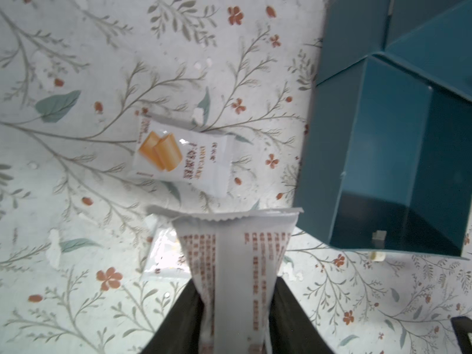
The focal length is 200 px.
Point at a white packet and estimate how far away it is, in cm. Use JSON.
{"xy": [176, 154], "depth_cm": 16.2}
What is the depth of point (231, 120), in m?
0.190
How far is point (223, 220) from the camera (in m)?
0.074
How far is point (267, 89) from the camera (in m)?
0.200
